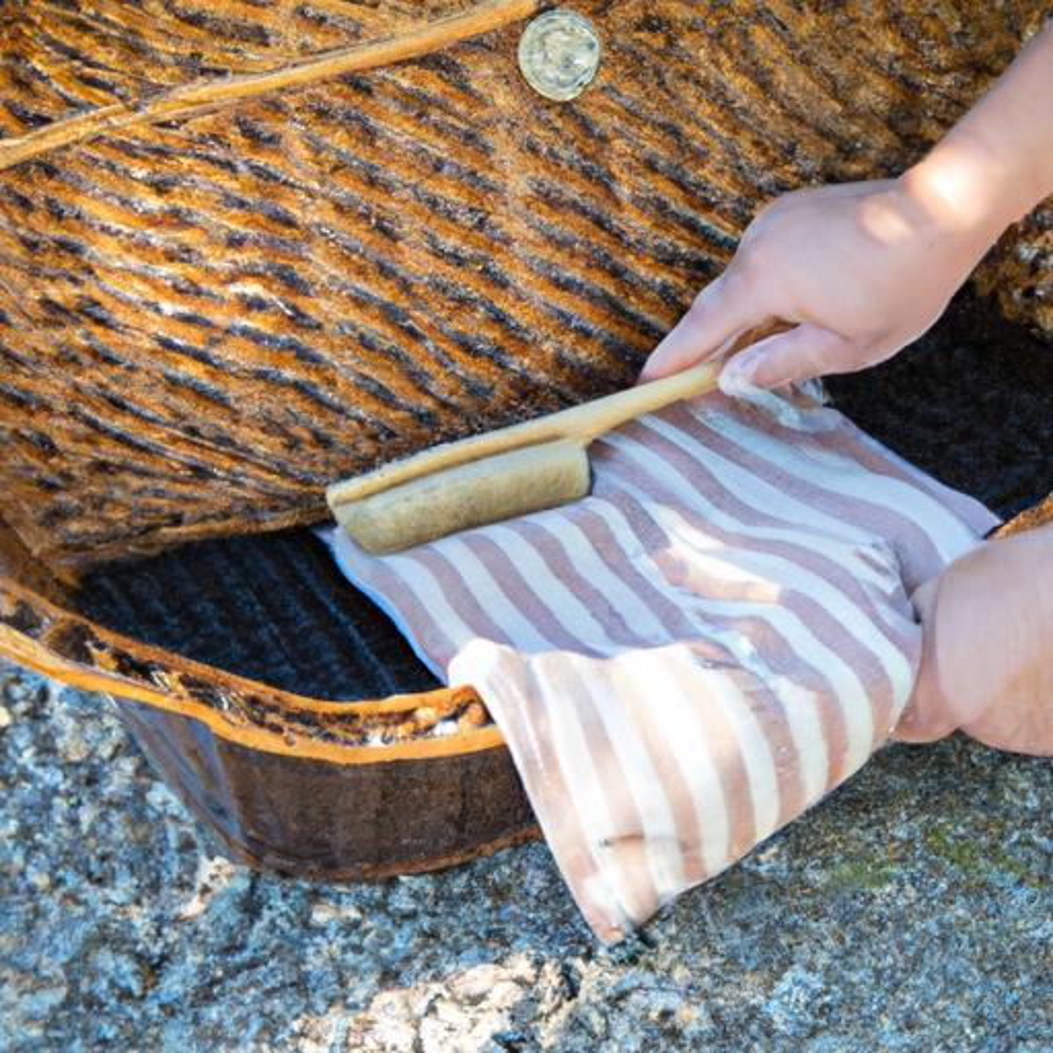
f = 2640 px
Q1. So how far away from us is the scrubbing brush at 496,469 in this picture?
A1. around 112.2cm

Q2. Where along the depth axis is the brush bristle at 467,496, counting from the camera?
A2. around 112.1cm

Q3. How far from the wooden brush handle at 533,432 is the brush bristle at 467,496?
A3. around 4.2cm

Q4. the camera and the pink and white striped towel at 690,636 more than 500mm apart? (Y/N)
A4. Y

